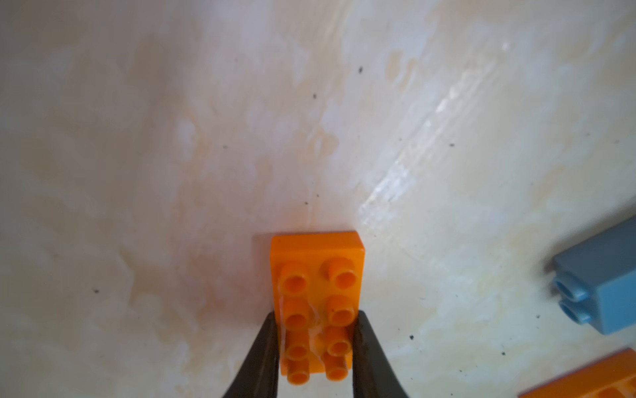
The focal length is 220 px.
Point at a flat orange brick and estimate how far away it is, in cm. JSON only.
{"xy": [318, 276], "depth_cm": 7.3}
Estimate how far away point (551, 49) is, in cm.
6.1
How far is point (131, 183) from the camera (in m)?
0.070
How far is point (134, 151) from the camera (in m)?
0.066
